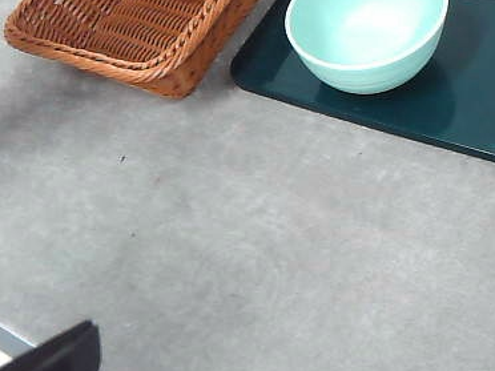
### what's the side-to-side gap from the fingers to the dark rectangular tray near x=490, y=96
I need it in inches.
Right by 5.0 in

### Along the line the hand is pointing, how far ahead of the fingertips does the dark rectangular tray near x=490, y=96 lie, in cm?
33.6 cm

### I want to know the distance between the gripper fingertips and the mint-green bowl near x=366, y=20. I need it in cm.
40.9 cm

